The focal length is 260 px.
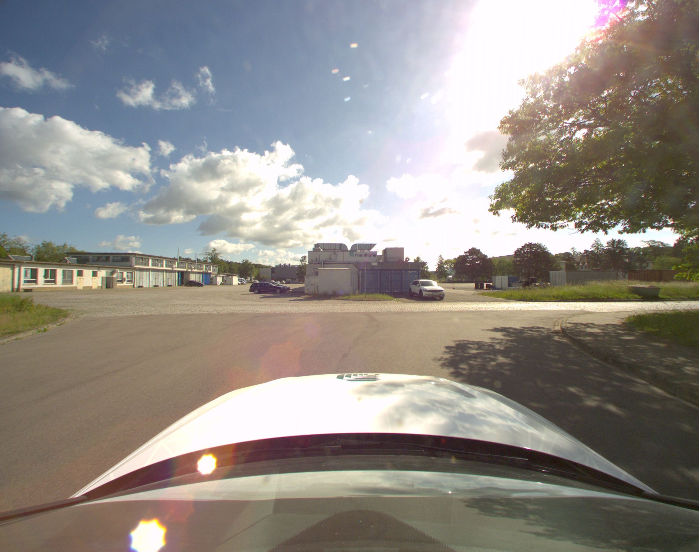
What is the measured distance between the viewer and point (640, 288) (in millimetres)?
21481

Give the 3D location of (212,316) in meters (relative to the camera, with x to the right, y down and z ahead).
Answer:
(-6.27, 1.83, 11.56)

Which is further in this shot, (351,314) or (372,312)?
(372,312)

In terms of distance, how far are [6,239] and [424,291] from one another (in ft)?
387

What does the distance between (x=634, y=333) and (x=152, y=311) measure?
19.3 meters

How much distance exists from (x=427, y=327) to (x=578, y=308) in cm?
1157

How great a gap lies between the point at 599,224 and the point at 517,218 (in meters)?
2.21

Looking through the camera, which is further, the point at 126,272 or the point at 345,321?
the point at 126,272

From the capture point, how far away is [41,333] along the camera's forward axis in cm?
829

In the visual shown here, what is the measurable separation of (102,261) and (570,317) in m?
75.6

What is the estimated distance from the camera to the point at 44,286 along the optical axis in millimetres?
38491

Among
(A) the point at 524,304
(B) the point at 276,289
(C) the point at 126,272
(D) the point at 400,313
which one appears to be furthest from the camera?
(C) the point at 126,272

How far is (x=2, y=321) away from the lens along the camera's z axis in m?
9.60

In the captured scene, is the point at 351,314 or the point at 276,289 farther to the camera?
the point at 276,289

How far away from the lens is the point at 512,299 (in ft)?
68.4

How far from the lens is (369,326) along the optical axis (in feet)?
27.6

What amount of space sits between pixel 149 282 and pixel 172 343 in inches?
2729

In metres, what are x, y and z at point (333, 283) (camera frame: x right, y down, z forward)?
(-2.02, 0.90, 25.36)

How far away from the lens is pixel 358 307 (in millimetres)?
15215

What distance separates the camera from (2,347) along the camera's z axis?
6.39m

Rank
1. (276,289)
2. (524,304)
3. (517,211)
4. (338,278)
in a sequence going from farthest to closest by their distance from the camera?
(276,289) → (338,278) → (524,304) → (517,211)

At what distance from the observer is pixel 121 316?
11.9 meters

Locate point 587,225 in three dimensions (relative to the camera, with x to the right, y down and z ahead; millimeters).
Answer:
(7400, -1530, 8309)
